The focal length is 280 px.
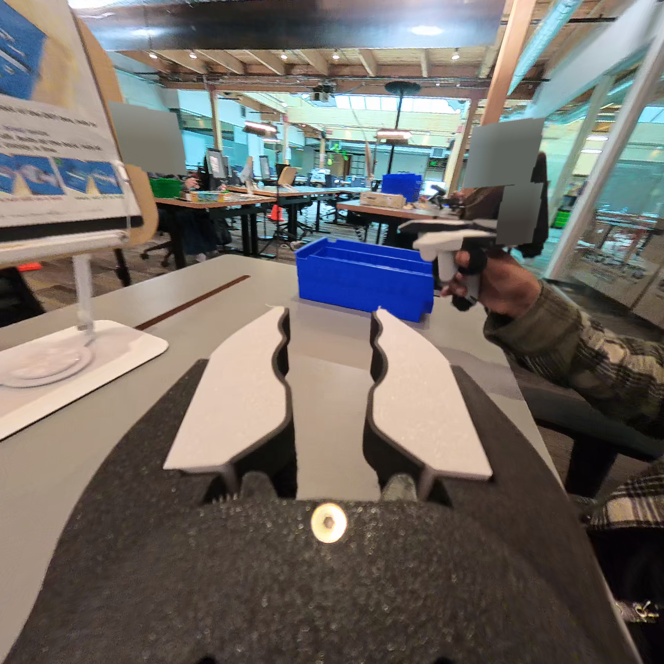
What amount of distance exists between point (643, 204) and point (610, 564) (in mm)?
3739

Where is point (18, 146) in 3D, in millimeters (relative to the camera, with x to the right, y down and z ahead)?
(-297, -176, 264)

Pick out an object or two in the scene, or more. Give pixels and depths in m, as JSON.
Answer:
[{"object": "tilted instruction sheet", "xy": [54, 144], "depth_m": 0.287}, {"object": "blue bin", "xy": [363, 284], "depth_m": 0.559}, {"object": "grey counter", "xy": [214, 283], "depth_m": 0.661}, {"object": "plaid sleeve", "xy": [582, 359], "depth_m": 0.352}]

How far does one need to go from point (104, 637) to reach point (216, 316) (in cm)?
51.4

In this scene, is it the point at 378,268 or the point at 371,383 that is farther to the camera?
the point at 378,268

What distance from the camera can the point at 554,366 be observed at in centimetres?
36.9

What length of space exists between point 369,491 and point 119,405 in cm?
28.5

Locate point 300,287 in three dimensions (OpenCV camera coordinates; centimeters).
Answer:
(-6.9, -9.7, 61.2)

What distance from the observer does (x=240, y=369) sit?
8.9 cm

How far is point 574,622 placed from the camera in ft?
0.131

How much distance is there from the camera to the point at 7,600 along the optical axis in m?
0.170

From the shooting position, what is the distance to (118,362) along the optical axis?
1.208 ft

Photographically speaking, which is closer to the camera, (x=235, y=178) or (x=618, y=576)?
(x=618, y=576)

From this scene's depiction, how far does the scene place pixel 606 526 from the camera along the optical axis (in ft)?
0.888

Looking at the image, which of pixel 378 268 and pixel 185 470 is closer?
pixel 185 470

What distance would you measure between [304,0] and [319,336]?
4870 mm

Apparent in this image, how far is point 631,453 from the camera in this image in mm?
390

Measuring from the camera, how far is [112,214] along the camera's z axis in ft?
1.124
